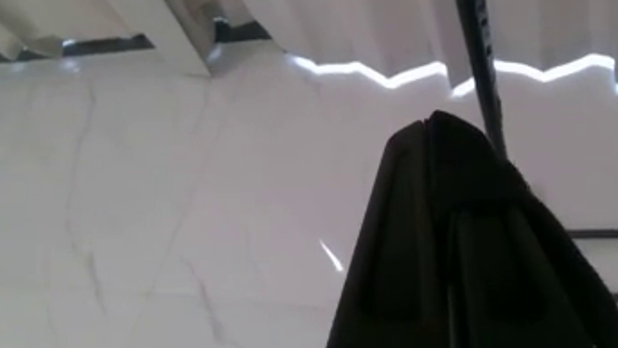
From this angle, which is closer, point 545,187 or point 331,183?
point 545,187

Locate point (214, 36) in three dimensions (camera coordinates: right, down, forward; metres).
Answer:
(-0.296, -0.439, 1.913)

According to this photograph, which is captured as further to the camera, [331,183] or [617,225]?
[331,183]

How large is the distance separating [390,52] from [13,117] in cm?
132.3

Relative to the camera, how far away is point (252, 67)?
5.956 feet

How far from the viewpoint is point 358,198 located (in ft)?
4.597

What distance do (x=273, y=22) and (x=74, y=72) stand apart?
82.3 cm

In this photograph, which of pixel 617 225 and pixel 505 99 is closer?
pixel 617 225

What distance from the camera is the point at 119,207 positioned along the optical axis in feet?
5.490

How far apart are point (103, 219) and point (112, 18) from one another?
2.236 feet

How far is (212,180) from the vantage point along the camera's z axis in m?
1.609

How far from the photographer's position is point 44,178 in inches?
73.00

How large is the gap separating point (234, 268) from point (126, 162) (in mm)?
554

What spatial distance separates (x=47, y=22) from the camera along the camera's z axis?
6.672 feet

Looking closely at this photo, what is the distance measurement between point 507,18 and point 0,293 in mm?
1494

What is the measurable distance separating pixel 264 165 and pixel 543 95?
28.98 inches

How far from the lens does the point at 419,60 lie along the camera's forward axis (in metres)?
1.589

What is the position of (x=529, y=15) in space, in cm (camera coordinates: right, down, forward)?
(53.7, -38.8, 136.9)

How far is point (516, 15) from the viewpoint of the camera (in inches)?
54.49

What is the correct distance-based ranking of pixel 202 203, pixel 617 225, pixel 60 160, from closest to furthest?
pixel 617 225
pixel 202 203
pixel 60 160

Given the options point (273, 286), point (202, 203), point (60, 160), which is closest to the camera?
point (273, 286)

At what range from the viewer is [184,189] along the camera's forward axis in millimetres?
1629

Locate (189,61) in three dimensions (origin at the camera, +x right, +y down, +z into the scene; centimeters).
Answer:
(-36.2, -34.5, 185.2)
